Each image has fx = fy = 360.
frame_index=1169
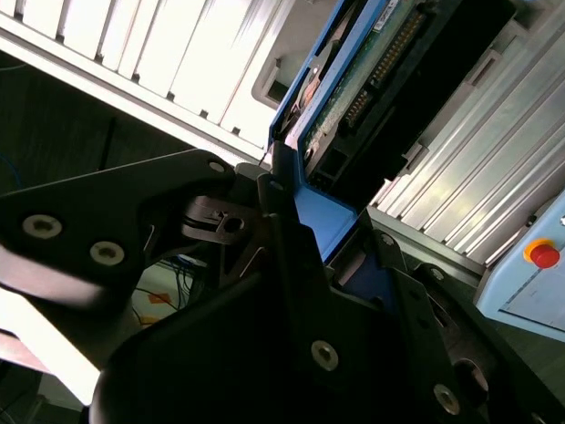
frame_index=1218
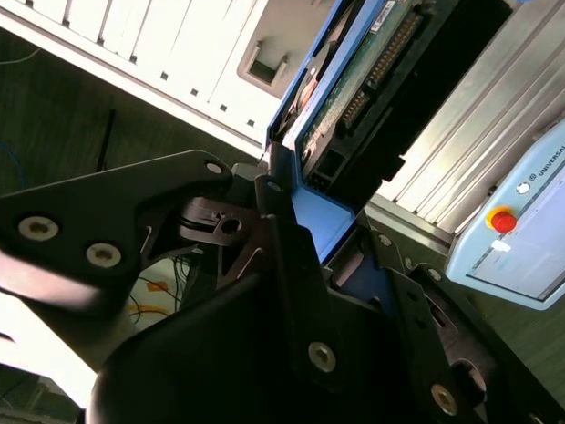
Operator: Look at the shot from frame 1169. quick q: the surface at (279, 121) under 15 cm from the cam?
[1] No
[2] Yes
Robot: 1
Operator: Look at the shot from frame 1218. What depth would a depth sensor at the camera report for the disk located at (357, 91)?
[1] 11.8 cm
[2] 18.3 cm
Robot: 1
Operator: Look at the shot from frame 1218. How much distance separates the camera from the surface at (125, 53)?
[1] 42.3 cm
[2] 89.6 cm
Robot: 1
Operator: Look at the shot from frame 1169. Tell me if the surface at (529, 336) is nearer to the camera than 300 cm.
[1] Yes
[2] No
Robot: 1
